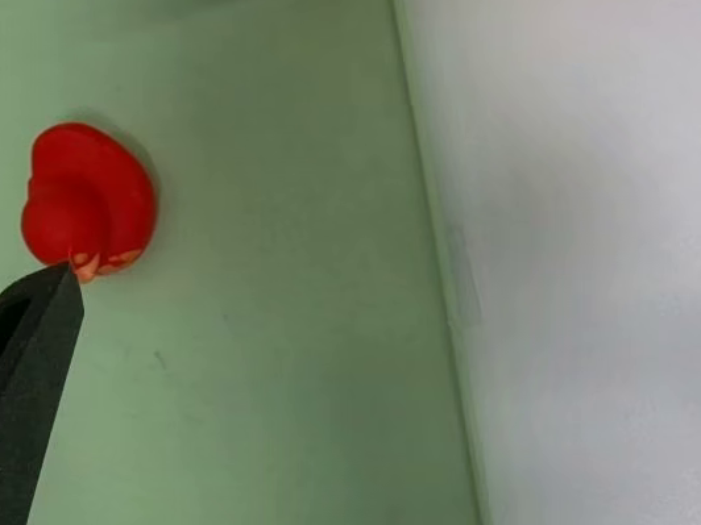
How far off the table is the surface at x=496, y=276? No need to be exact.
Its height is 0 centimetres.
